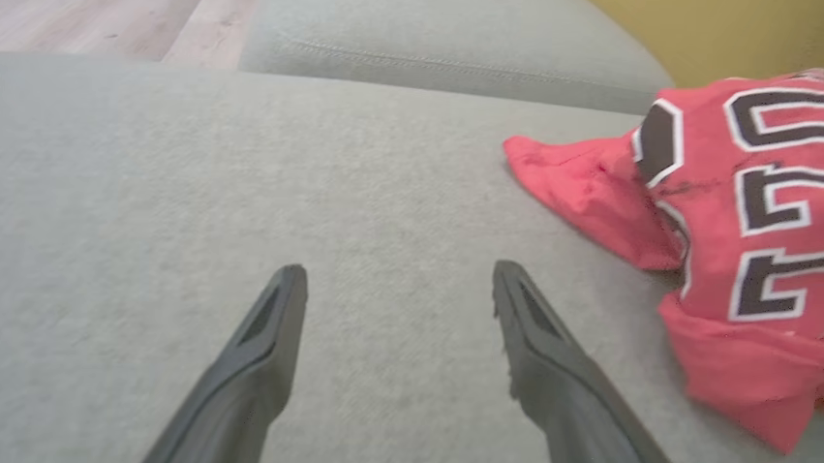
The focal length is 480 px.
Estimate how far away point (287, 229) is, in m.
0.210
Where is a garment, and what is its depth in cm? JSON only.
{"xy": [793, 246], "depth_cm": 14.5}
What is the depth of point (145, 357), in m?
0.157
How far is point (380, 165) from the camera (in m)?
0.259
